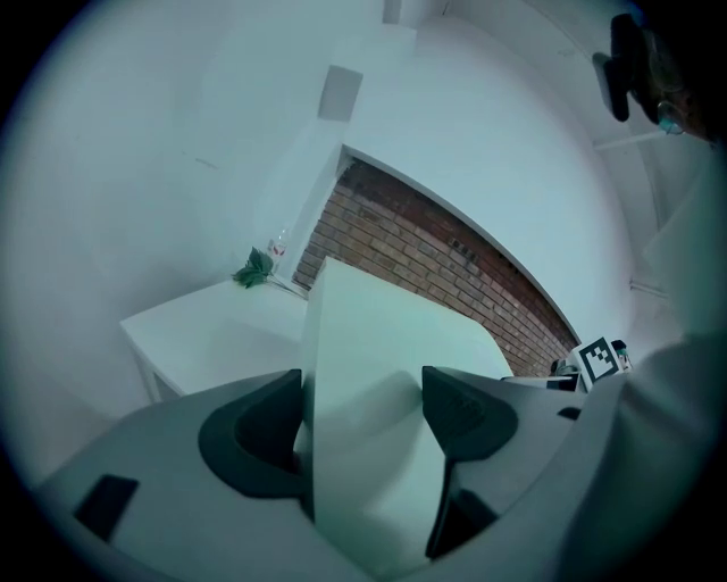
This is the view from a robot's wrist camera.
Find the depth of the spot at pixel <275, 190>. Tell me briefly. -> The spot at pixel <275, 190> sits 616 mm from the camera.
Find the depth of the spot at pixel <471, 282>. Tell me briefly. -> The spot at pixel <471, 282> sits 951 mm from the camera.
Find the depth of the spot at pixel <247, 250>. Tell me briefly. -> The spot at pixel <247, 250> sits 590 mm from the camera.
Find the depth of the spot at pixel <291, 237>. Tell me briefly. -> The spot at pixel <291, 237> sits 700 mm from the camera.
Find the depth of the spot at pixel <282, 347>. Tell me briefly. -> The spot at pixel <282, 347> sits 381 mm from the camera.
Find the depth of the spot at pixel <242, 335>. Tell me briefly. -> The spot at pixel <242, 335> sits 340 mm from the camera.
